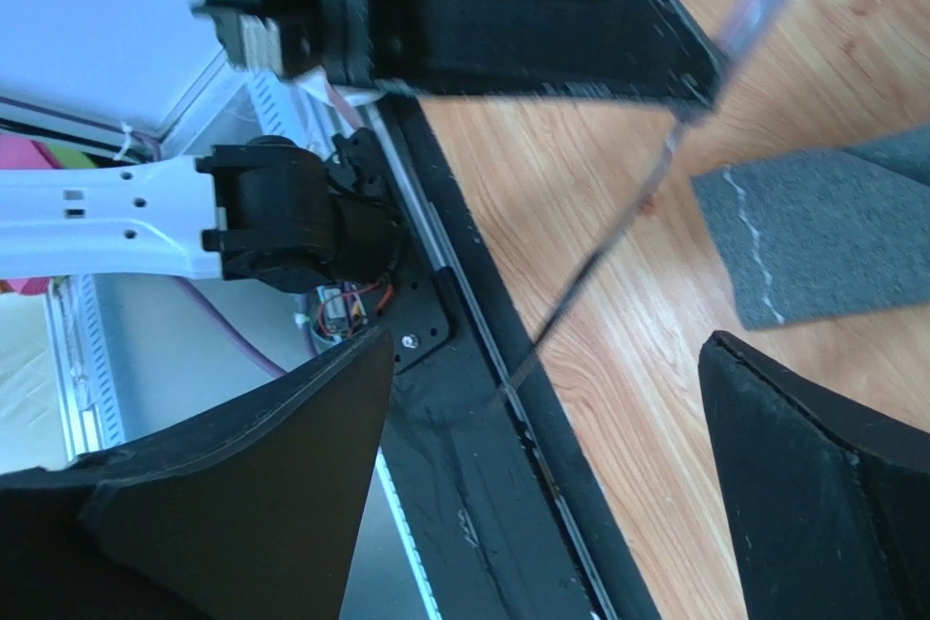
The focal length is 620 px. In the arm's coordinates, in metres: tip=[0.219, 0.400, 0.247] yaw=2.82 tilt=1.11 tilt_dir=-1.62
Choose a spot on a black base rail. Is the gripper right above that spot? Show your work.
Black base rail: at (471, 362)
Spot straight below the gripper: (745, 357)
Gap right in the image ≈ -0.192 m
Gap up in the image ≈ -0.001 m
Image right, in the arm's axes = (cos(yaw), sin(yaw)) = (cos(2.82), sin(2.82)) = (-0.949, 0.316)
Image up, in the arm's axes = (-sin(yaw), cos(yaw)) = (-0.316, -0.949)
Move = gap right × image right + gap up × image up = -0.192 × (-0.949, 0.316) + (-0.001) × (-0.316, -0.949) = (0.183, -0.060) m
Goal = tip + move = (0.219, 0.400) + (0.183, -0.060) = (0.402, 0.340) m
Distance to move = √(0.183² + (-0.060)²) = 0.193 m
Lined up (within 0.02 m)? 0.193 ≥ 0.02, so no
